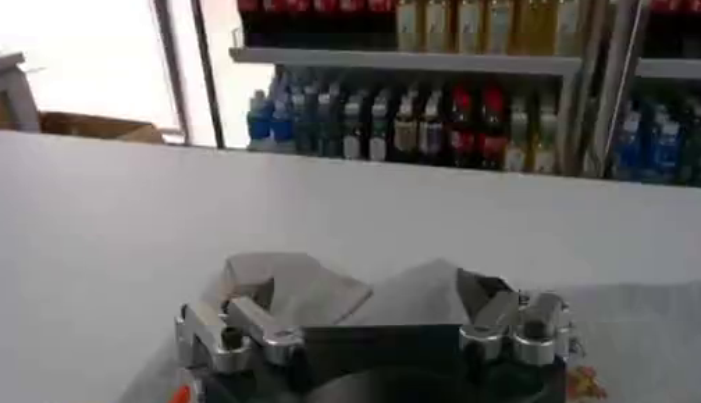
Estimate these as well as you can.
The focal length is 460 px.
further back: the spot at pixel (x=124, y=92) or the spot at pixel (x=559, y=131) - The spot at pixel (x=124, y=92).
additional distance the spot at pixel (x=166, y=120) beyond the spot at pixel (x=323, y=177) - 1868 millimeters.
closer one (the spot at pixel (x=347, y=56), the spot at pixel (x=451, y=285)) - The spot at pixel (x=451, y=285).
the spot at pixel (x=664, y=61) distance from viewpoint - 963 millimeters.
